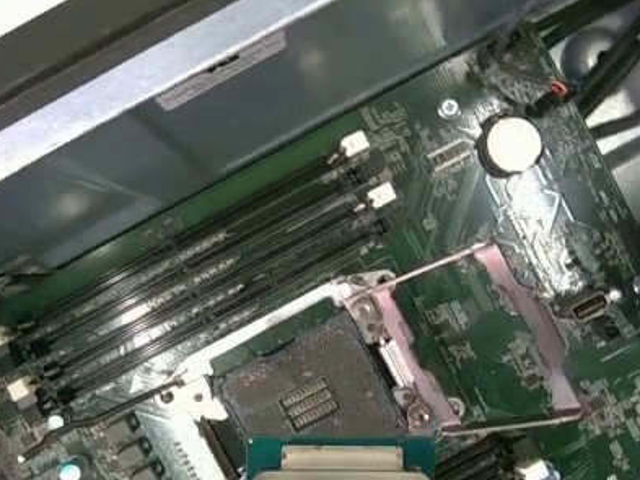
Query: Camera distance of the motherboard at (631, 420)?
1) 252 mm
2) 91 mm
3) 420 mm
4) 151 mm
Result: 1)
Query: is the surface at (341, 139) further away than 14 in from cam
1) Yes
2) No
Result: 2)
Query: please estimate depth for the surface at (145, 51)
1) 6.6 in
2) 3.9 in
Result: 2)
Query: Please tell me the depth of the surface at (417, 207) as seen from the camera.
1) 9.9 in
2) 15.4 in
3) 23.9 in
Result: 1)
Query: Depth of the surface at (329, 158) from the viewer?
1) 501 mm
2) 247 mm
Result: 2)
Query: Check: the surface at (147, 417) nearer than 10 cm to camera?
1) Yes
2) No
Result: 2)
